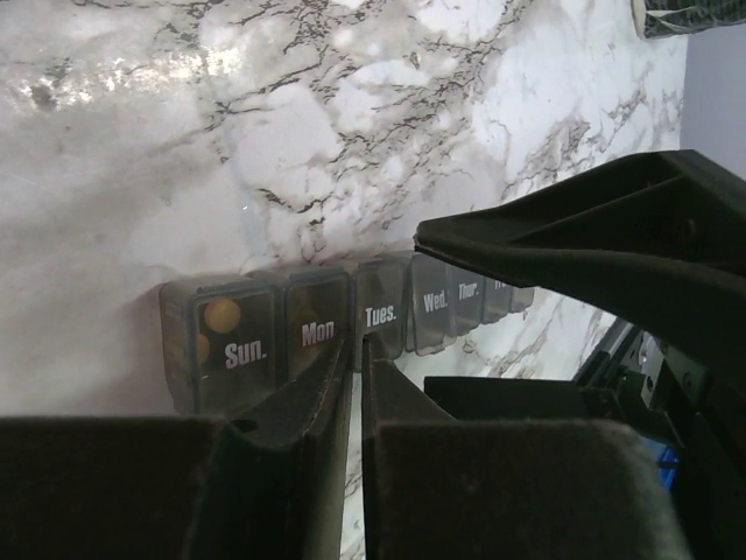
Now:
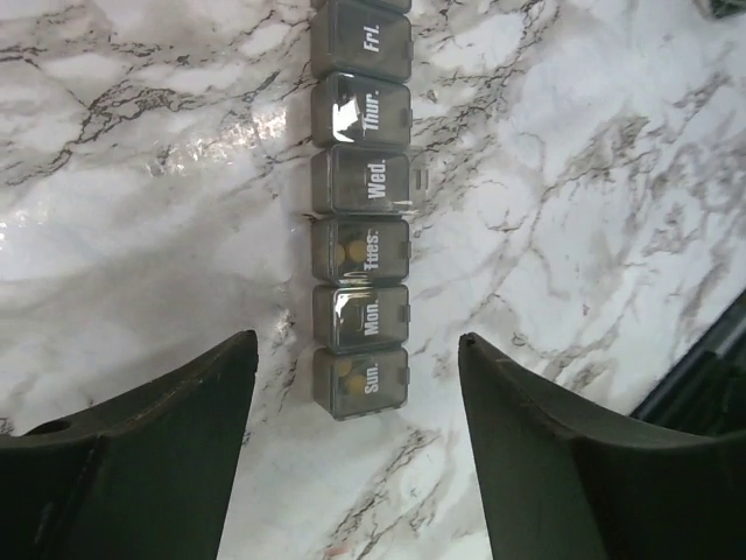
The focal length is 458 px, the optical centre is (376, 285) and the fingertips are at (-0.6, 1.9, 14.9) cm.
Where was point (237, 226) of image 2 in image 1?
[168, 197]
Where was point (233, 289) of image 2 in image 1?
[158, 285]
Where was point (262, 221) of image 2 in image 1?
[205, 192]
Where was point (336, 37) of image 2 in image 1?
out of view
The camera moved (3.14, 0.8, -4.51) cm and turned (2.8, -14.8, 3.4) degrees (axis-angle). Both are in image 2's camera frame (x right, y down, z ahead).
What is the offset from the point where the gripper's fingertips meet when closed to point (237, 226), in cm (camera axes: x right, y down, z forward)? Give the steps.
In image 1: (168, 197)
Lens distortion: small
With the camera's turn undone = (168, 197) rotated by (-2.8, 14.8, -3.4) degrees = (296, 234)
Disparity in x = 296 - 237 = 59 px
Pixels from centre = 296 - 376 = -80 px
Depth = (focal length · move right - pixels from centre · move ahead) / disparity = (458 · 3.14 - (-80) · (-4.51)) / 59 = (1438.12 - 360.8) / 59 = 1077.32 / 59 = 18.3 cm
Right of the camera = (x - centre x) · depth / focal length = (237 - 376) · 18.3 / 458 = -5.6 cm
Down from the camera = (y - centre y) · depth / focal length = (226 - 285) · 18.3 / 458 = -2.4 cm
From the fingertips = (right, down, depth) - fingertips = (-5.6, -2.4, 18.3) - (-0.6, 1.9, 14.9) = (-5.0, -4.3, 3.4) cm
Is that point where the fingertips would close? no
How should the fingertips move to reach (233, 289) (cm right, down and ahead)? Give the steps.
In image 1: (158, 285)
Lens distortion: small
With the camera's turn undone = (158, 285) rotated by (-2.8, 14.8, -3.4) degrees = (291, 315)
Disparity in x = 291 - 233 = 58 px
Pixels from centre = 291 - 376 = -85 px
Depth = (focal length · move right - pixels from centre · move ahead) / disparity = (458 · 3.14 - (-85) · (-4.51)) / 58 = (1438.12 - 383.35) / 58 = 1054.77 / 58 = 18.2 cm
Right of the camera = (x - centre x) · depth / focal length = (233 - 376) · 18.2 / 458 = -5.7 cm
Down from the camera = (y - centre y) · depth / focal length = (289 - 285) · 18.2 / 458 = 0.2 cm
From the fingertips = (right, down, depth) - fingertips = (-5.7, 0.2, 18.2) - (-0.6, 1.9, 14.9) = (-5.1, -1.7, 3.3) cm
Is that point where the fingertips would close? no
